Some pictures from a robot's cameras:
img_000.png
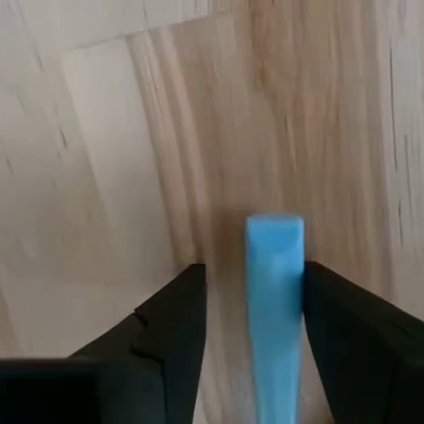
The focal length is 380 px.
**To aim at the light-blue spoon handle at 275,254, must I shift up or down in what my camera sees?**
up

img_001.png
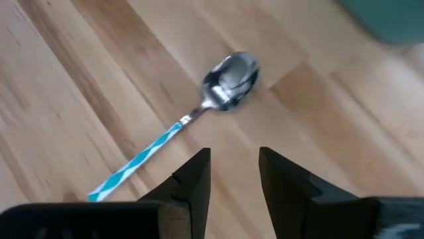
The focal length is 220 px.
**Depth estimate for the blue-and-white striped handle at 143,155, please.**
approx. 17.8 cm

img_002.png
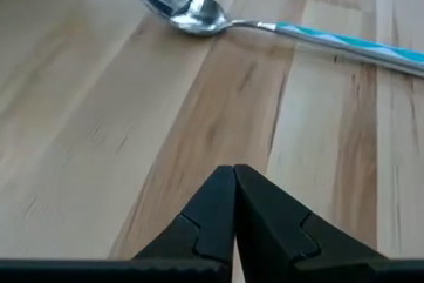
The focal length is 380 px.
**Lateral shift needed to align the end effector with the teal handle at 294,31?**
4.0 cm right

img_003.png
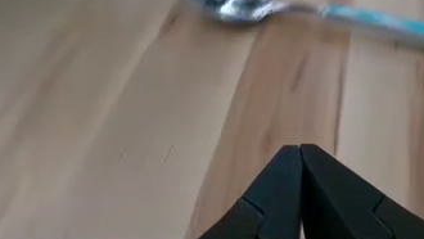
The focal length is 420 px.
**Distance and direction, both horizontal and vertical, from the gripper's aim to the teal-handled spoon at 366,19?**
3.8 cm right and 2.0 cm up

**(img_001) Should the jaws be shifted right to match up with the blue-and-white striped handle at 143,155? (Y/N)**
N

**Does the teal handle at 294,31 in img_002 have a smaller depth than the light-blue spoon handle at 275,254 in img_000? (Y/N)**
N

